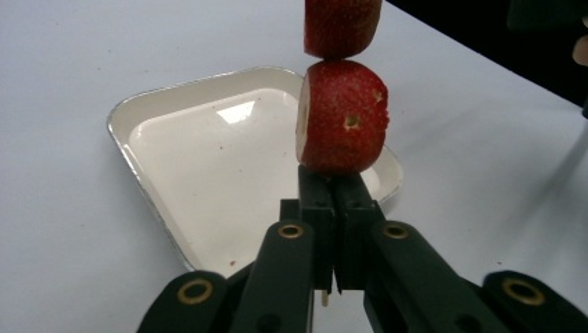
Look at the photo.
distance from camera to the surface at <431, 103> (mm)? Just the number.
308

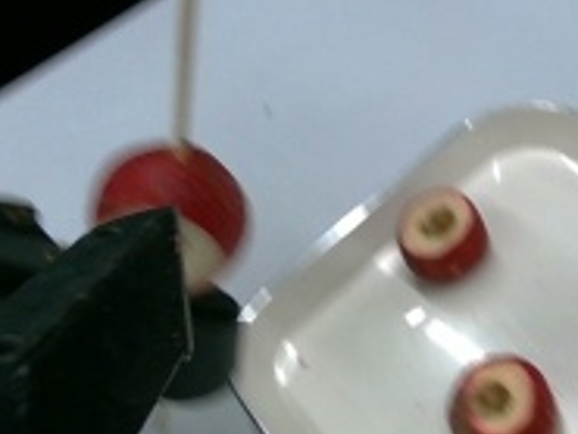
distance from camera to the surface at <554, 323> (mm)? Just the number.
198

